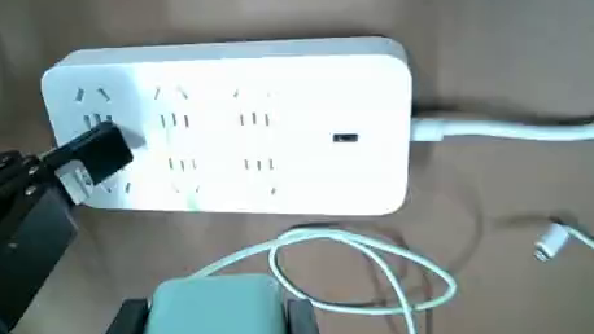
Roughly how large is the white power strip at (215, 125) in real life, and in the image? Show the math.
Real size ≈ 18.0 cm
Opposite edges: (52, 125), (409, 125)
Apparent size = 409 − 52 = 357 px
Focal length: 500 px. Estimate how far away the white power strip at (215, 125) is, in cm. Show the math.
Depth = focal length × real size / apparent size = 500 × 18.0 / 357 = 25.2 cm
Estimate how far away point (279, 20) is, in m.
0.25
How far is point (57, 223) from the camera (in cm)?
21.2
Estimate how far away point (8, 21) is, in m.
0.27
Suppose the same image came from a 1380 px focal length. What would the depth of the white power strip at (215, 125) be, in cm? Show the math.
Depth = focal length × real size / apparent size = 1380 × 18.0 / 357 = 69.6 cm
